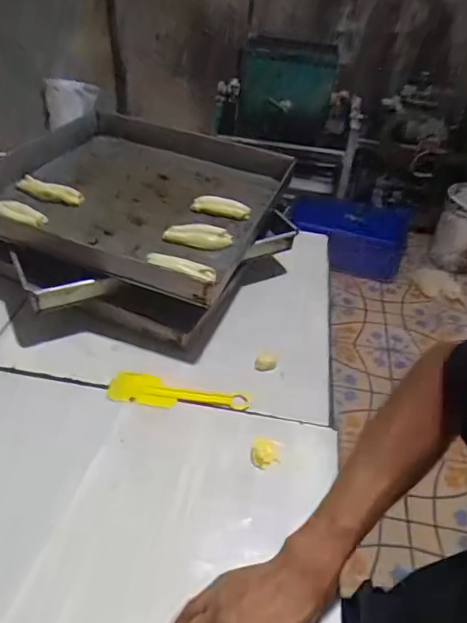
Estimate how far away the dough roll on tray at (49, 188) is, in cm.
81.6
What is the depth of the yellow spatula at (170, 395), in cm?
64.5
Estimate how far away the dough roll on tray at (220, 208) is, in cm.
82.9
